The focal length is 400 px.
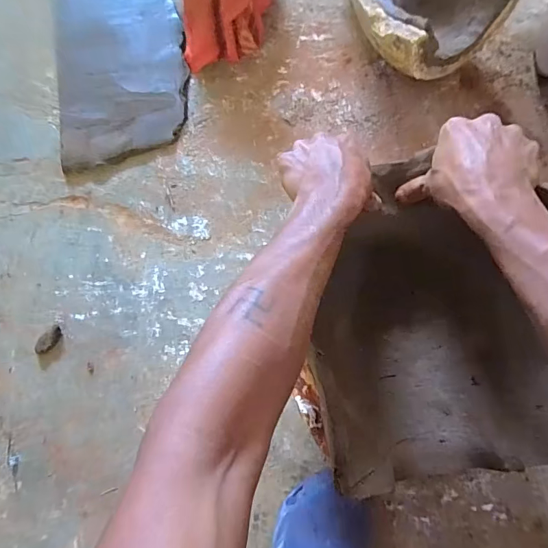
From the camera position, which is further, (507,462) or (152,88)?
(152,88)

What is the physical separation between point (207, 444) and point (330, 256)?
179 mm

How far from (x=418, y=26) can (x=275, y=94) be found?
20.9 centimetres

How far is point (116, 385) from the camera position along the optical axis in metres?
0.546

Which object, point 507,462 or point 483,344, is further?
point 483,344

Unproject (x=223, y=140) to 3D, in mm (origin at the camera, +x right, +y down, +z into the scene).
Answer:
(-77, -200, 599)

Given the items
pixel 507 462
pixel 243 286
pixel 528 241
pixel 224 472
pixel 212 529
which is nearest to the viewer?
pixel 212 529

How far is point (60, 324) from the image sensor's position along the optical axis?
0.564 meters

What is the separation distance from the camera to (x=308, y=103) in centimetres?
60.5

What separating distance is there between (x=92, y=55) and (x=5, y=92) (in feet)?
0.506

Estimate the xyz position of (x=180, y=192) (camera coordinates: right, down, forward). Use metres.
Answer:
(-0.142, -0.123, 0.594)

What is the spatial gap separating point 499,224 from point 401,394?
255 mm

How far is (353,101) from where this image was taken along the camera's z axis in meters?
0.602

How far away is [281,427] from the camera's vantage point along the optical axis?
0.544 metres

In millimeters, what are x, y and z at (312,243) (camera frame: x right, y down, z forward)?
(30, -24, 318)

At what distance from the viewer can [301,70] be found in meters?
0.613

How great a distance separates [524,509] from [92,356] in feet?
1.963

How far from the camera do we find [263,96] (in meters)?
0.608

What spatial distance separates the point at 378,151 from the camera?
58.9 centimetres

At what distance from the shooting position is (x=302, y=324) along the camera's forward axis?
0.964 ft

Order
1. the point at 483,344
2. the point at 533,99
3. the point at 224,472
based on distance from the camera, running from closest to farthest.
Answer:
the point at 224,472, the point at 483,344, the point at 533,99

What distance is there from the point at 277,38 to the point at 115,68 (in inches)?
10.06

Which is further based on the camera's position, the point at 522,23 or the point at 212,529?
the point at 522,23
